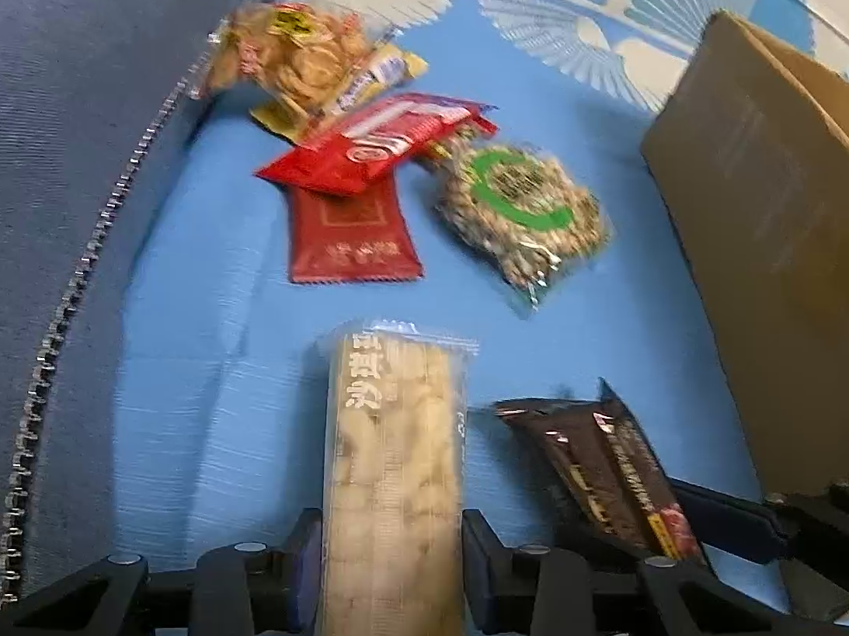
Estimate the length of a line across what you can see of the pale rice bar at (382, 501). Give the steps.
True size ≈ 3.7 cm
Edge pixels: (323, 500), (462, 504)
Size in the image = √((462 − 323)² + (504 − 500)²) = 139 px
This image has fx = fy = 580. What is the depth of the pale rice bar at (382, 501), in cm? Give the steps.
Distance from the camera = focal length × true size ÷ size in the image = 580 × 3.7 ÷ 139 = 15.4 cm
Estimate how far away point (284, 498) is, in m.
0.186
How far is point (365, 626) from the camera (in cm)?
13.1
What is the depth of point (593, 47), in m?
0.474
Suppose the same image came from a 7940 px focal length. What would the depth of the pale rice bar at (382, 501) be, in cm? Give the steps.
Distance from the camera = focal length × true size ÷ size in the image = 7940 × 3.7 ÷ 139 = 211.4 cm
